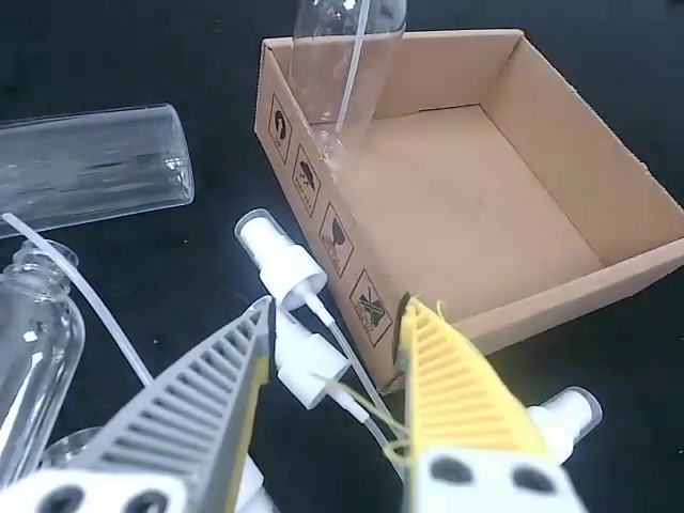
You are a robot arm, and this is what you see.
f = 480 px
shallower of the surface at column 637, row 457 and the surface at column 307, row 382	The surface at column 307, row 382.
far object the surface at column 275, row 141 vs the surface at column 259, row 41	The surface at column 259, row 41.
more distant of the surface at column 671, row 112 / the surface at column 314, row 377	The surface at column 671, row 112.
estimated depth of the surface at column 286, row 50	22.7 cm.
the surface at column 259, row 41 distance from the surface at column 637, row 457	32.3 cm.
